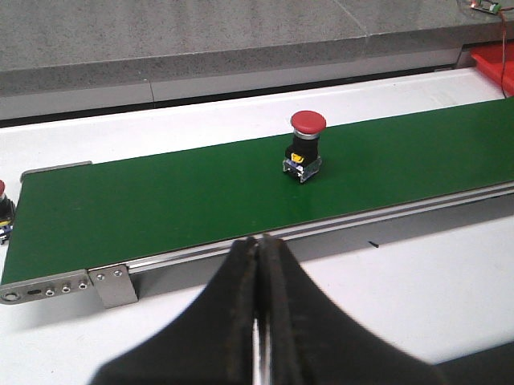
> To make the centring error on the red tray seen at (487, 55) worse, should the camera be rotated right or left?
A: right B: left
B: left
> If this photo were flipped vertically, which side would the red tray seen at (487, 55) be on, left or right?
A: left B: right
B: right
